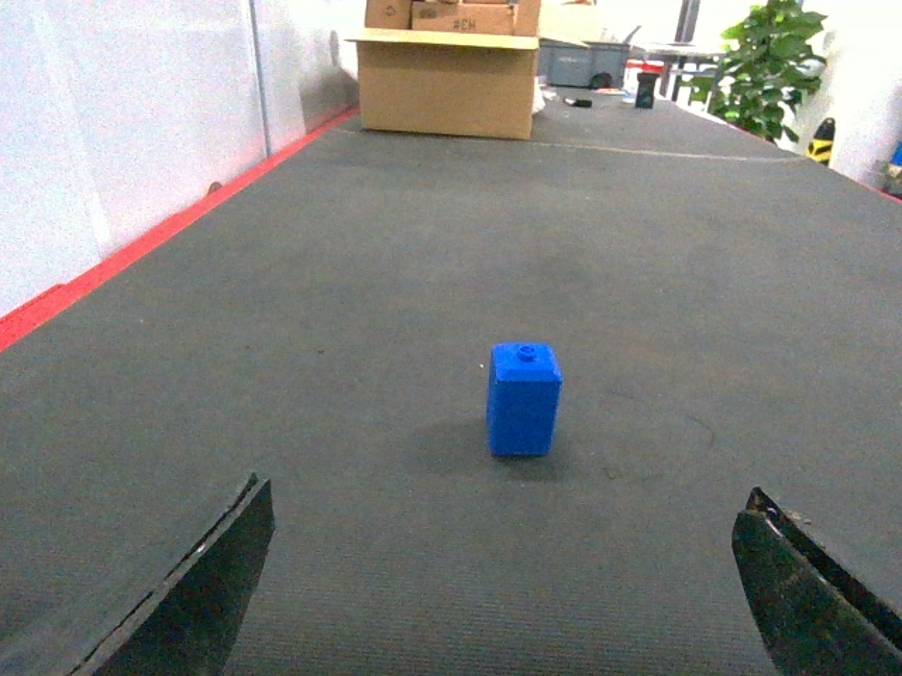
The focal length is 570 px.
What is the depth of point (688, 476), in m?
0.413
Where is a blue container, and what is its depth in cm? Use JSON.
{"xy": [524, 373], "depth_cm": 39.1}
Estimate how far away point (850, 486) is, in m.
0.412
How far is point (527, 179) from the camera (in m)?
1.157
